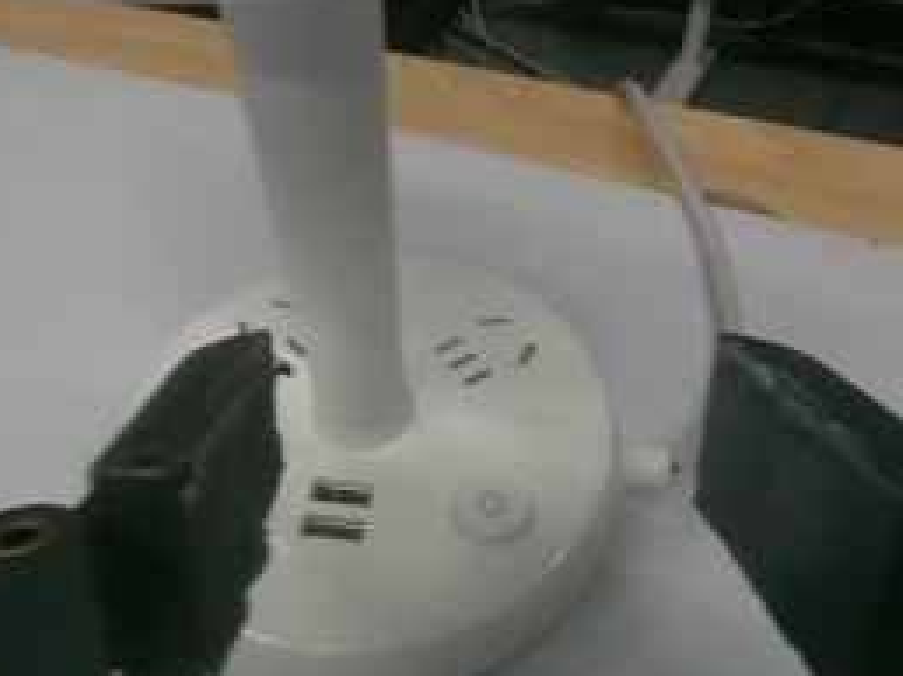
Input: How wide is the round button, for grasping purposes?
Output: roughly 1.5 cm
